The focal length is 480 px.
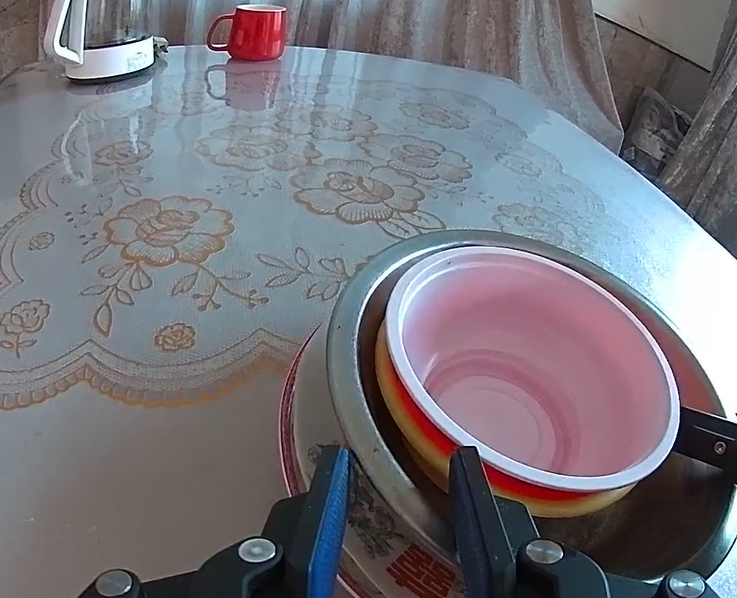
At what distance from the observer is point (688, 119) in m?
2.104

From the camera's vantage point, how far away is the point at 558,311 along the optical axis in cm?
20.0

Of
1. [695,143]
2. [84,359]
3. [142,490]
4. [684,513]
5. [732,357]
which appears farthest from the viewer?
[695,143]

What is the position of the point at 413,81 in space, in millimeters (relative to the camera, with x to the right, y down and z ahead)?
(66, -344, 697)

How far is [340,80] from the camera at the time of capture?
63.2 centimetres

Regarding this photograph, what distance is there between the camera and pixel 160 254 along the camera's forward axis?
0.913ft

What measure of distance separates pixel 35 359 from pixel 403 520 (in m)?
0.202

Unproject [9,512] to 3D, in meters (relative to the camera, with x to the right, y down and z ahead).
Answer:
(-0.150, 0.083, 0.140)

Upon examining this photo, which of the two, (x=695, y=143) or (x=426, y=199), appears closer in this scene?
(x=426, y=199)

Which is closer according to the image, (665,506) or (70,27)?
(665,506)

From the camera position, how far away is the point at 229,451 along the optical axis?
7.43 inches

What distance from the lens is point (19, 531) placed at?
136 millimetres

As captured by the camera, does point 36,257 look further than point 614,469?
Yes

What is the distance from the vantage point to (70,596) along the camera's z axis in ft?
0.409

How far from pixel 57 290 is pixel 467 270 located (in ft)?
0.749

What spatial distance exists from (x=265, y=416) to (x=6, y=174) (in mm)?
350

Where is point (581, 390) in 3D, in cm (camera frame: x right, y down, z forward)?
(9.1, 3.9, 18.8)

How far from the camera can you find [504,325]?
0.669ft

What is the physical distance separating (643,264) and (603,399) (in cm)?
28.1

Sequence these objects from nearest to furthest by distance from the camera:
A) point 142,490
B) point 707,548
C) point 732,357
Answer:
point 707,548 < point 142,490 < point 732,357

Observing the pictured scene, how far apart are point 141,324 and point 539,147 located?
531 millimetres

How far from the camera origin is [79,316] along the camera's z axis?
0.747 feet

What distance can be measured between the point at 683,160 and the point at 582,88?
2.383 ft
